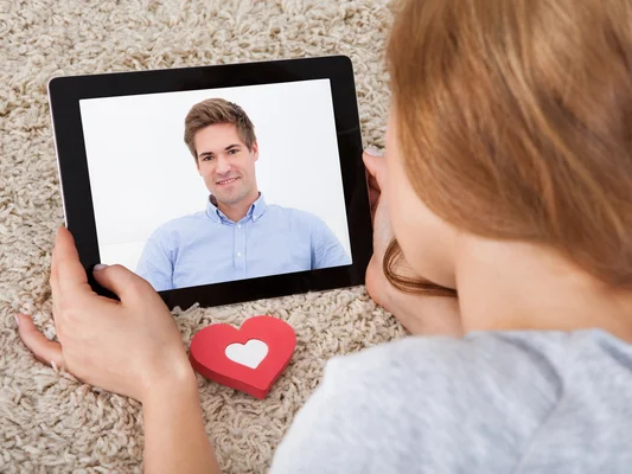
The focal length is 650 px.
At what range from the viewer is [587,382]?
14.4 inches

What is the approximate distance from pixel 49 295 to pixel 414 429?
471mm

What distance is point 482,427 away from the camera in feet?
1.20

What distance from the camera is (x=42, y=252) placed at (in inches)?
27.6

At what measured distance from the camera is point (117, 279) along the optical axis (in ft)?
2.18

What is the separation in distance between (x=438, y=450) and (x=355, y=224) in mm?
402

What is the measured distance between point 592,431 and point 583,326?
0.38 ft

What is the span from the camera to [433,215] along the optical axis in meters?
0.48

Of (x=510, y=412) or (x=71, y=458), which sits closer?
(x=510, y=412)

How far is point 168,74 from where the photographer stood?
703mm

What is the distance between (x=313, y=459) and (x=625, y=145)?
255 millimetres

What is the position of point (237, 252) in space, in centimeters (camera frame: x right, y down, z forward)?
(-8, 2, 71)

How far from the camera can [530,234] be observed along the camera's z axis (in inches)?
16.7

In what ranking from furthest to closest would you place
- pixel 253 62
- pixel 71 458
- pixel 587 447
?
pixel 253 62 > pixel 71 458 > pixel 587 447

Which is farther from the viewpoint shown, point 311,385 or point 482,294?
point 311,385

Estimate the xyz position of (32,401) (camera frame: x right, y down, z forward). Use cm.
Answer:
(-28, 16, 65)

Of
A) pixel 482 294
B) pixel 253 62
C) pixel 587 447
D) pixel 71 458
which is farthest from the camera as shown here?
pixel 253 62

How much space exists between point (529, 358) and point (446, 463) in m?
0.08

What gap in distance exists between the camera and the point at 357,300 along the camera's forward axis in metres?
0.75

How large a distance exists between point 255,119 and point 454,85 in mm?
353

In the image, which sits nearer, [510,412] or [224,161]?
[510,412]

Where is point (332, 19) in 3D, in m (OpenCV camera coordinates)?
(0.02, -0.27, 0.82)

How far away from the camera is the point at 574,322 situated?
0.45 metres
